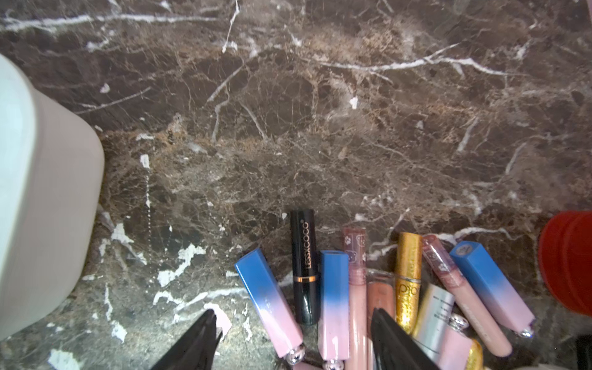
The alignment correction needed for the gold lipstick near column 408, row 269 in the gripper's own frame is 9cm right and 5cm down.
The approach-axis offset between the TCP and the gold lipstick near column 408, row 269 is 6cm.
